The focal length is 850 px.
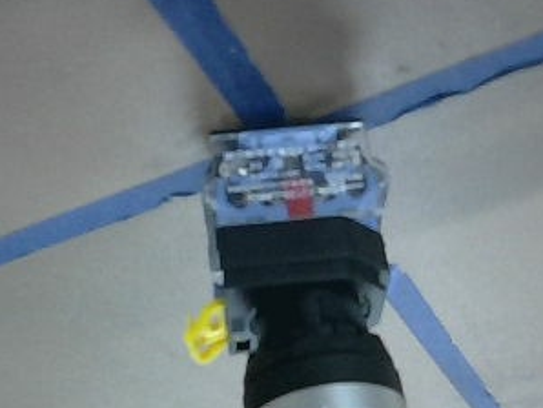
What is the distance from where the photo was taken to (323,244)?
0.512 feet

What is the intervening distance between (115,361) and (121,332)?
1.9cm

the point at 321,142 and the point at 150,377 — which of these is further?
the point at 150,377

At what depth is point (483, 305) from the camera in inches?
10.20

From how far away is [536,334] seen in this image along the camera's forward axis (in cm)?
28.1

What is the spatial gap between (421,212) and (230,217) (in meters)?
0.071

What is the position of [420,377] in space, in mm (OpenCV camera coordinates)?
(53, 62, 300)

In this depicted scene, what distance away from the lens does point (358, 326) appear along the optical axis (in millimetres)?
151

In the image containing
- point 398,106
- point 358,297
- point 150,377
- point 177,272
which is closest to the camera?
point 358,297

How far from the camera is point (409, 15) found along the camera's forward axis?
160 mm

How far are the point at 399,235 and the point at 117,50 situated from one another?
96mm

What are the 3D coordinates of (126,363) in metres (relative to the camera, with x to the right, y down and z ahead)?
(-0.046, 0.050, 0.267)

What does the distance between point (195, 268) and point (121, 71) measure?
74 millimetres

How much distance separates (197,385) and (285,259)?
0.471 ft

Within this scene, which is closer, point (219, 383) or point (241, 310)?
point (241, 310)

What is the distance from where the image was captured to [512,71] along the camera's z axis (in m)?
0.175

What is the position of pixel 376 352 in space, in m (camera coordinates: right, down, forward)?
(0.018, 0.026, 0.147)

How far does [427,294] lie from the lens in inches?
9.84

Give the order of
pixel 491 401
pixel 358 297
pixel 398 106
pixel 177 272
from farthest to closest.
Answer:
pixel 491 401
pixel 177 272
pixel 398 106
pixel 358 297

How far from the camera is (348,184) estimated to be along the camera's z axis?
0.539 feet

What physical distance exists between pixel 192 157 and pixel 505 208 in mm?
83

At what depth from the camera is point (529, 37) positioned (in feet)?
0.550

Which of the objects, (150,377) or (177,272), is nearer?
(177,272)
